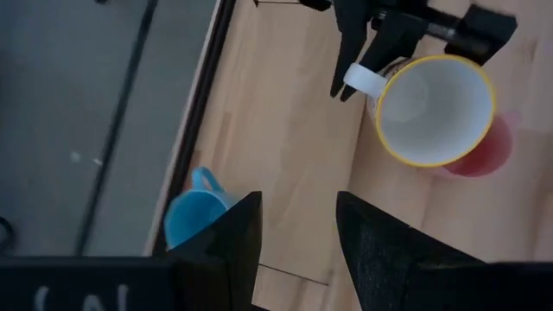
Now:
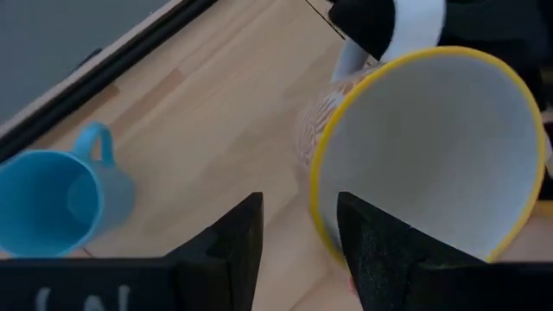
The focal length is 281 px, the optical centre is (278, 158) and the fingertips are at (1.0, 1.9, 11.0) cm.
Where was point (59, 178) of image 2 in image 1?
[204, 205]
